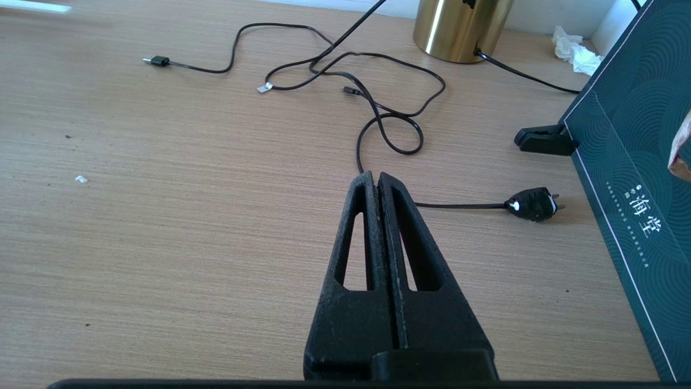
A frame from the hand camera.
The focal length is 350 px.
Question: what depth is the dark box at [637, 162] at
Answer: 295 mm.

Question: Pixel [629, 59] is how far from the camera?
Answer: 314 mm.

Question: What distance is pixel [153, 271] from the camera at?
Answer: 270 mm.

